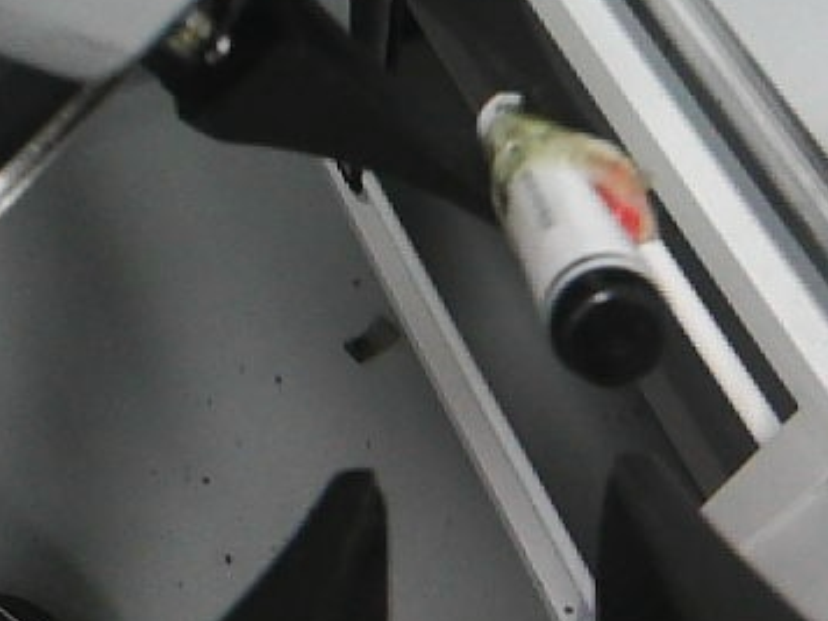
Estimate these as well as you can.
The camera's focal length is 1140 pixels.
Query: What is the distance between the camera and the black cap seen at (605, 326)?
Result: Approximately 13.5 cm
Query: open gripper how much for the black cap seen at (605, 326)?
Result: Approximately 1.3 cm
